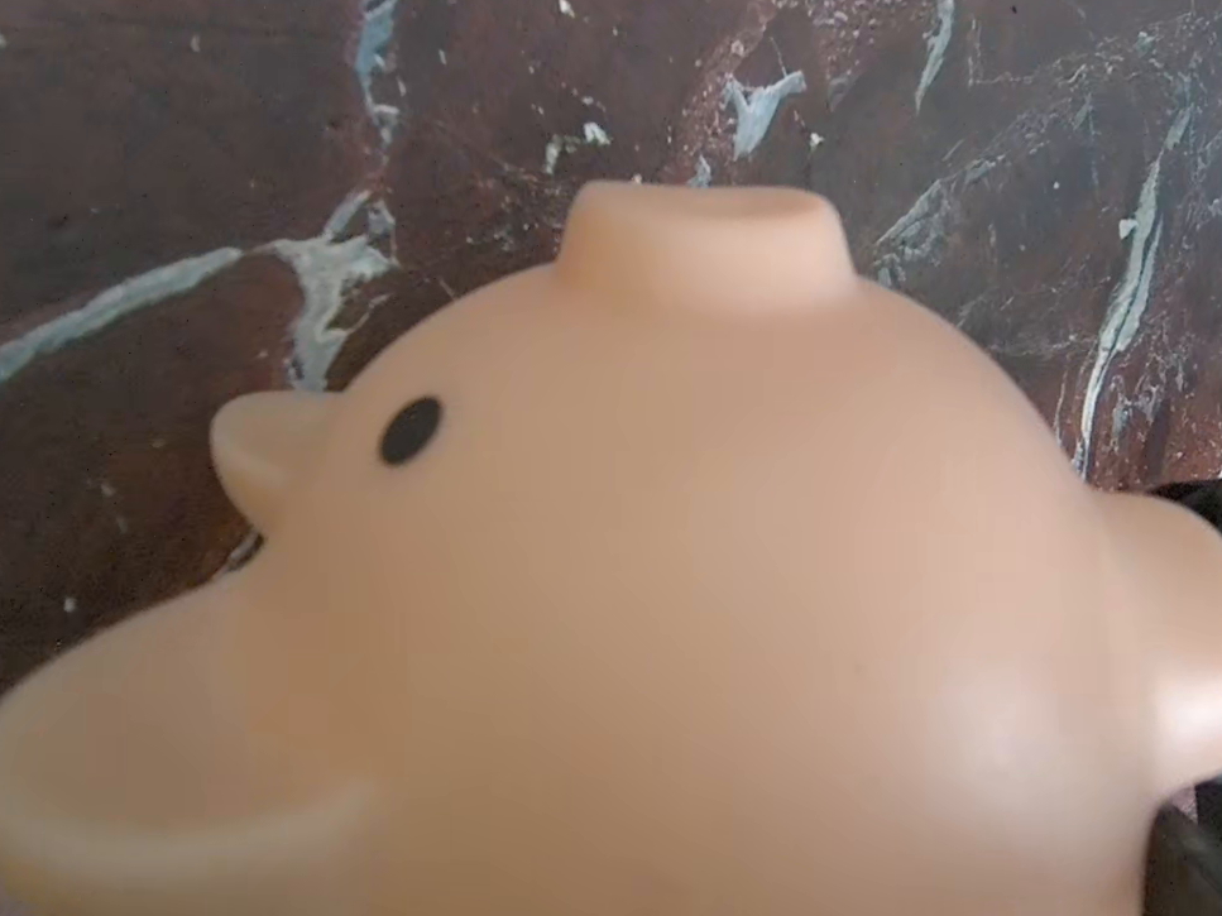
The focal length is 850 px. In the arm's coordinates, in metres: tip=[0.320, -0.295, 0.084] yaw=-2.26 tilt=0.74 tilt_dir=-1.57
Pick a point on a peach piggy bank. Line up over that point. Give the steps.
Peach piggy bank: at (671, 730)
Spot straight below the gripper: (689, 837)
Error right in the picture ≈ -0.019 m
Error up in the picture ≈ 0.025 m
Picture right, in the arm's axes = (cos(yaw), sin(yaw)) = (cos(-2.26), sin(-2.26)) = (-0.636, -0.772)
Picture up, in the arm's axes = (-sin(yaw), cos(yaw)) = (0.772, -0.636)
Move = error right × picture right + error up × picture up = -0.019 × (-0.636, -0.772) + 0.025 × (0.772, -0.636) = (0.031, -0.001) m
Target = tip + move = (0.320, -0.295) + (0.031, -0.001) = (0.351, -0.296) m
Distance to move = √(0.031² + (-0.001)²) = 0.031 m
Lined up already (within 0.02 m)? 0.031 ≥ 0.02, so no
